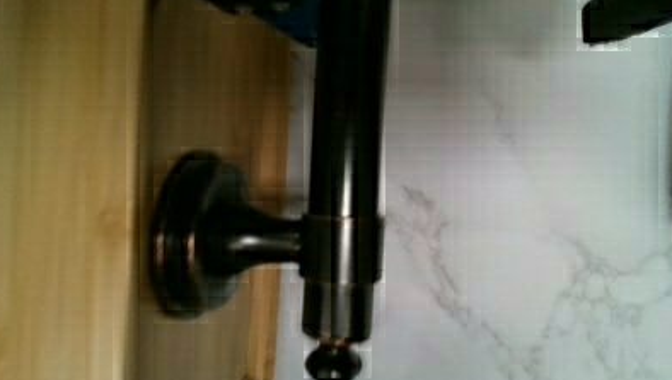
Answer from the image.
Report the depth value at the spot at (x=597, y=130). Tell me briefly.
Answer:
Its depth is about 22.2 cm.
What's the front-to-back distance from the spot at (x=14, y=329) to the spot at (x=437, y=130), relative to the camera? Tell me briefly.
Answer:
About 11.1 cm further away.
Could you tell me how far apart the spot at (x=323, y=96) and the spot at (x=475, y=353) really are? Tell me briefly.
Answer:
Somewhere around 14.5 cm.
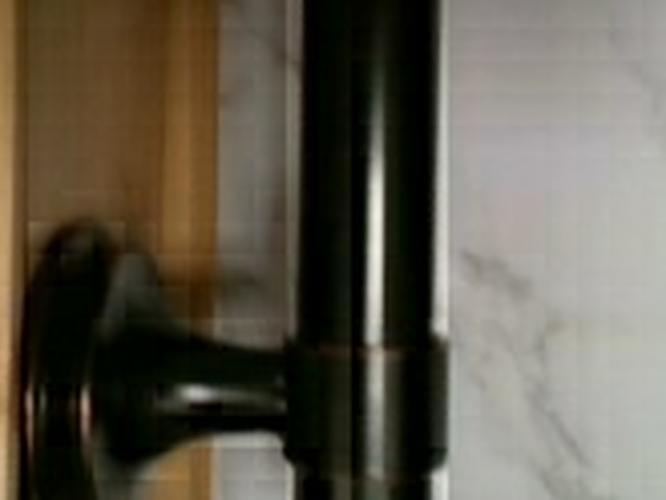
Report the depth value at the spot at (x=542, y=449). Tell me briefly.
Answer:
Its depth is about 27.7 cm.
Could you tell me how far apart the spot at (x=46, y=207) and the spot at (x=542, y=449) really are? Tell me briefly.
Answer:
Somewhere around 13.8 cm.
